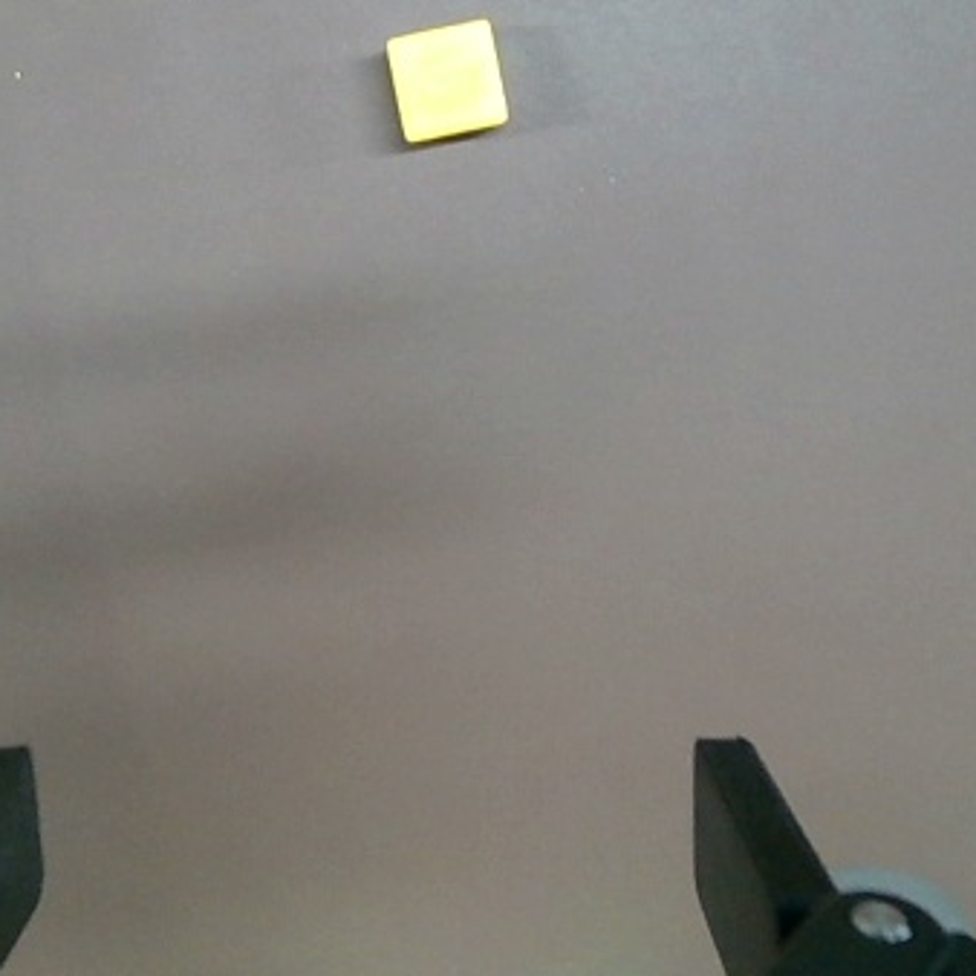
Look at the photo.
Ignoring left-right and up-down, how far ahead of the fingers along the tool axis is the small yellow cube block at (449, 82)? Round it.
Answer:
0.38 m more.
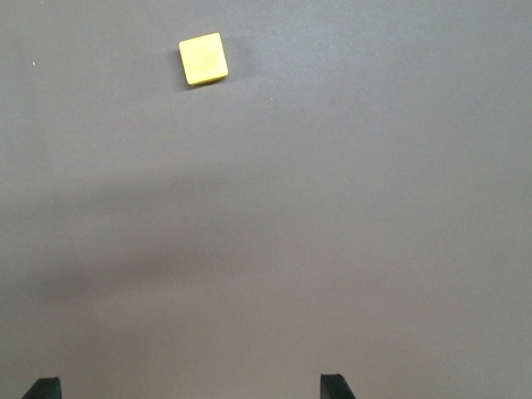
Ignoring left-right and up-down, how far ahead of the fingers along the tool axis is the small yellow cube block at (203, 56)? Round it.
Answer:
0.38 m more.
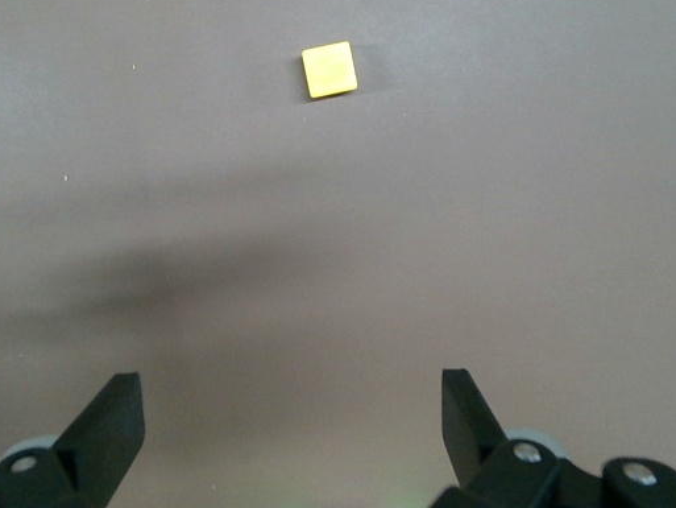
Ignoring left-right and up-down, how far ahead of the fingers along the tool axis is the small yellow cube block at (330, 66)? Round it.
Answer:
0.38 m more.
